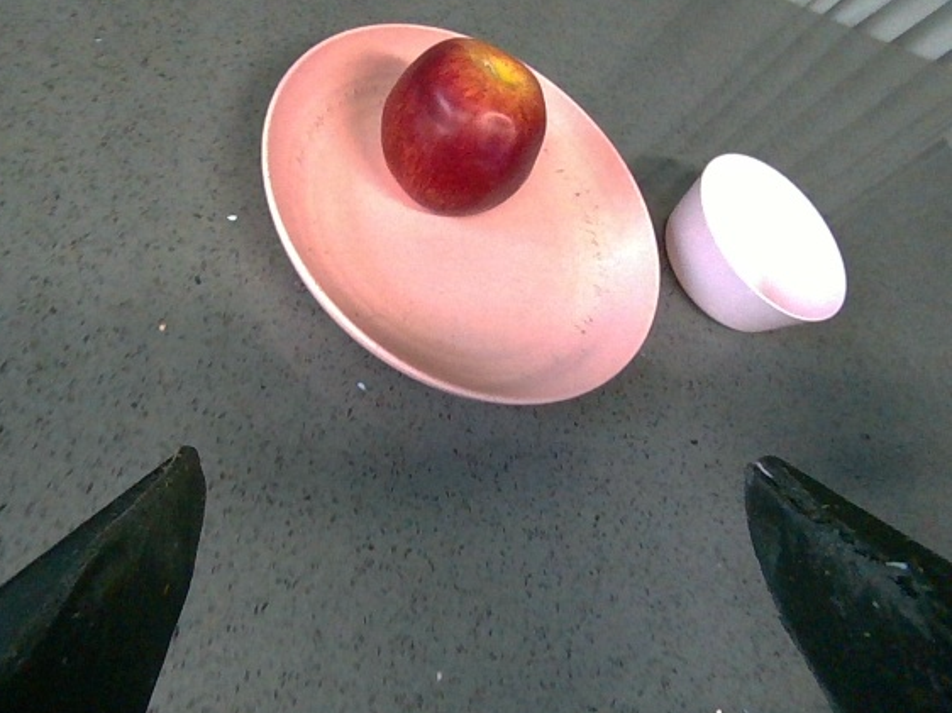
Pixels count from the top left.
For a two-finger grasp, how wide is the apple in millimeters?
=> 76
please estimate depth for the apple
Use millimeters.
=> 305
